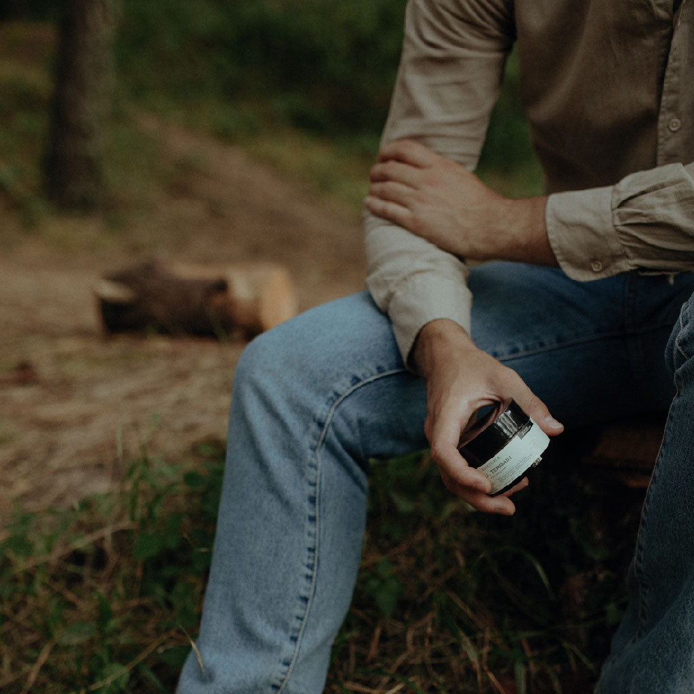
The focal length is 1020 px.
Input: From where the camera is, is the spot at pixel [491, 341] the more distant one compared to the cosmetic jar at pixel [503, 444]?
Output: yes
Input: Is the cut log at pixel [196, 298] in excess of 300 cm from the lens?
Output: no
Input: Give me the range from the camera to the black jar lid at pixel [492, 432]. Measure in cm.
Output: The depth is 87.4 cm.
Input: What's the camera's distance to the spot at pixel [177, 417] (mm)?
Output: It's 1623 mm away.
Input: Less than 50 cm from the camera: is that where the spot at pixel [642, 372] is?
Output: no
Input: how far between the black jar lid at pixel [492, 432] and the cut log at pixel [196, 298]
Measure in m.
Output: ~1.355 m
